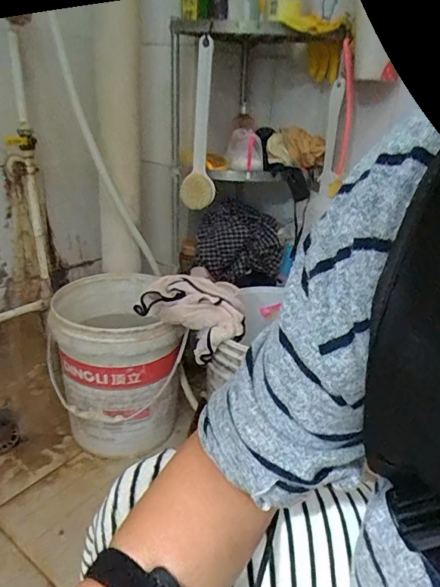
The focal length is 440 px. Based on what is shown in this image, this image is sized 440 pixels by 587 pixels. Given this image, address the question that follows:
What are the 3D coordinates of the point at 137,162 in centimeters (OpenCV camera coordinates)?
(-21.9, -34.7, 117.7)

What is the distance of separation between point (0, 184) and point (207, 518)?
1011 millimetres

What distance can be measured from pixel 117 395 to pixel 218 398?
0.669 m

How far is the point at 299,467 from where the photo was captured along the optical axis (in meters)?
0.291

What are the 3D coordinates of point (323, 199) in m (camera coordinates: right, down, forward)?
(0.263, -0.240, 1.133)

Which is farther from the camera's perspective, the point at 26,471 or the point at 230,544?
the point at 26,471

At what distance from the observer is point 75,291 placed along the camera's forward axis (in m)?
1.071

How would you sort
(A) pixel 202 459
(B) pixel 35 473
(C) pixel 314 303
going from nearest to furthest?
1. (C) pixel 314 303
2. (A) pixel 202 459
3. (B) pixel 35 473

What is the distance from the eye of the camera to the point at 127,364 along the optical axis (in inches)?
36.60

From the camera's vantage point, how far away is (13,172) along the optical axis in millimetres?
1081

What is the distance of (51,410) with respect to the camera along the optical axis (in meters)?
1.177

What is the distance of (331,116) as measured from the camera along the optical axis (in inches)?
41.31

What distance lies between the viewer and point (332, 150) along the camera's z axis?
1.094 meters

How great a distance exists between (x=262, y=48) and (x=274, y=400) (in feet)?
3.635

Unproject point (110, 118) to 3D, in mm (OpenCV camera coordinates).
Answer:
(-257, -412, 1046)

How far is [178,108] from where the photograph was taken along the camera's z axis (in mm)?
1032

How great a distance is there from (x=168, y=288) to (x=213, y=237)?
0.265 metres

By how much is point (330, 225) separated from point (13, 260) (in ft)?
3.638

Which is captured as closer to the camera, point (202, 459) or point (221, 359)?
point (202, 459)

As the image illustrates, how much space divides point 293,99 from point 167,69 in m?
0.352

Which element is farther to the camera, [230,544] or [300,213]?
[300,213]

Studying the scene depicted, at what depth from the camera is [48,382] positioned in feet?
4.205

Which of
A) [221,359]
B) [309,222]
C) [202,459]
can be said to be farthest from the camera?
[309,222]
